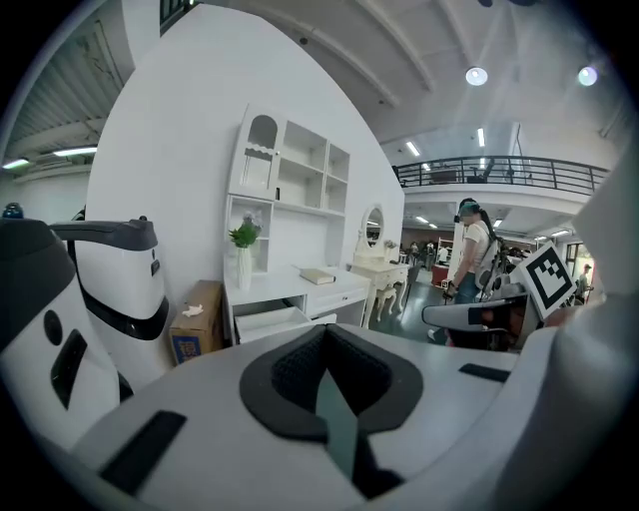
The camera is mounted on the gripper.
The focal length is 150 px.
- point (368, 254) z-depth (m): 2.0
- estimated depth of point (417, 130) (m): 2.8
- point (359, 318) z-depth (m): 1.2
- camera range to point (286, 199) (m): 1.2
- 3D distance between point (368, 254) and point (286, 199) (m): 1.3
